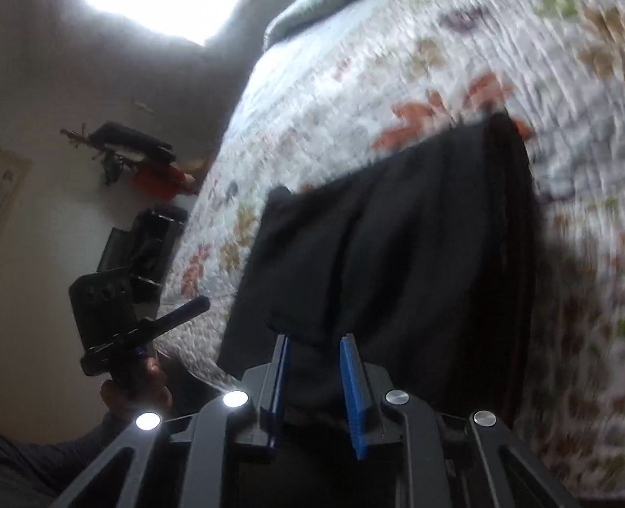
For this image, determine the depth of the spot at (357, 196).
a) 123 mm
b) 414 mm
c) 225 mm
d) 67 mm
c) 225 mm
What's the range from the camera to the spot at (312, 194)?
a) 285 mm
b) 163 mm
a) 285 mm
Give an estimate of the distance between the spot at (312, 194) and the spot at (493, 48).
a) 135 mm
b) 75 mm
c) 42 mm
d) 241 mm
d) 241 mm
Report the depth value at the spot at (493, 48).
a) 184 mm
b) 346 mm
a) 184 mm
